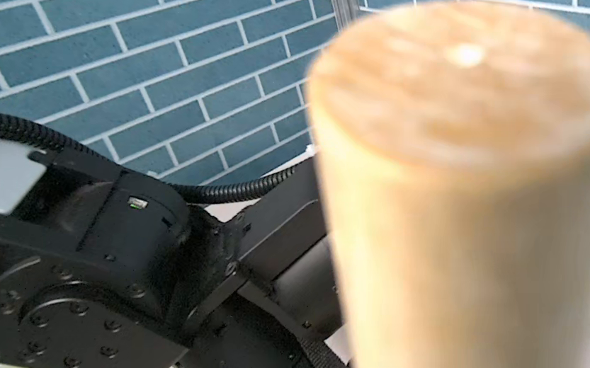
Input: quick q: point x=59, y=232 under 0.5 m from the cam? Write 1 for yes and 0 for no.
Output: 1
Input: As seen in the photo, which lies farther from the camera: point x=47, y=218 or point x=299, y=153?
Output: Point x=299, y=153
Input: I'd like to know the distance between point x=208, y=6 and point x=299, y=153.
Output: 0.273 m
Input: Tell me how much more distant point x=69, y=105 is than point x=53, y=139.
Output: 0.492 m
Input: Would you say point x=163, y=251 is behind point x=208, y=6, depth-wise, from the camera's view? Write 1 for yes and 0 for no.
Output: 0
